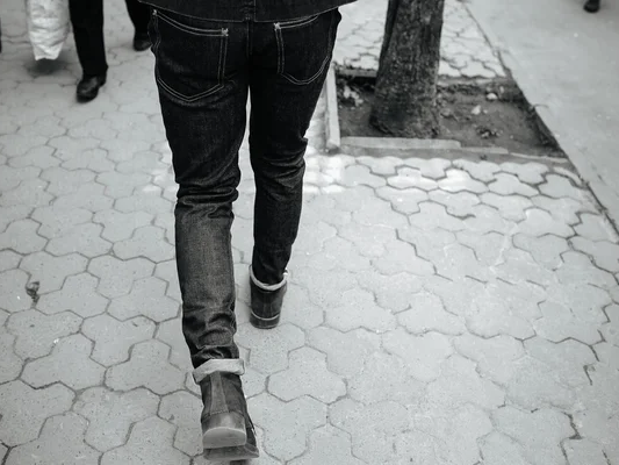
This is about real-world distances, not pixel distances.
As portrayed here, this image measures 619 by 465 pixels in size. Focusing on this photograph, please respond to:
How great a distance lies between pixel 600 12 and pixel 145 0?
6.02 metres

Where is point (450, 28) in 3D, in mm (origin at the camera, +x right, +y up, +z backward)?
(1293, 1878, -5665)

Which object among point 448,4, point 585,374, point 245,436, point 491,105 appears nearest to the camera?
point 245,436

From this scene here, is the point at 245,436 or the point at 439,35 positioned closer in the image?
the point at 245,436

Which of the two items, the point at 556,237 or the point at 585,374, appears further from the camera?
the point at 556,237

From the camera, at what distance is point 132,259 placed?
2840 millimetres

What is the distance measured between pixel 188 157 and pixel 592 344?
1918 millimetres

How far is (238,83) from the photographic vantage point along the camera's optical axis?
67.7 inches

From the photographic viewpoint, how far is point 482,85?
15.5 ft

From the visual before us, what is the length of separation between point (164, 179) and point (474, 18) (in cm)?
393

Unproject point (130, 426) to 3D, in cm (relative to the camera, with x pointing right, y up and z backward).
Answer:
(-62, -67, -211)

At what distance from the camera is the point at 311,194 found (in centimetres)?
338

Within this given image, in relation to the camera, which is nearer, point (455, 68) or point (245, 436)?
point (245, 436)

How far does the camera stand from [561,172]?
12.4 feet

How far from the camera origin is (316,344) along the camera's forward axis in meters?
2.51

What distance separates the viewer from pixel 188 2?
1.52 meters

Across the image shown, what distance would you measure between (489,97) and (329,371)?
2984 millimetres

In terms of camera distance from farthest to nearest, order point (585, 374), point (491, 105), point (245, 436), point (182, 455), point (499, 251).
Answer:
point (491, 105) > point (499, 251) > point (585, 374) > point (182, 455) > point (245, 436)

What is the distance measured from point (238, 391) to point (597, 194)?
267cm

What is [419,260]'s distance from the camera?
9.83ft

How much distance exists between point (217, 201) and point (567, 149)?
2.89m

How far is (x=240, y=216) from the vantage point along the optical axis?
316 cm

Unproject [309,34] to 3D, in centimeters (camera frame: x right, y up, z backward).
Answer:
(0, 55, -168)
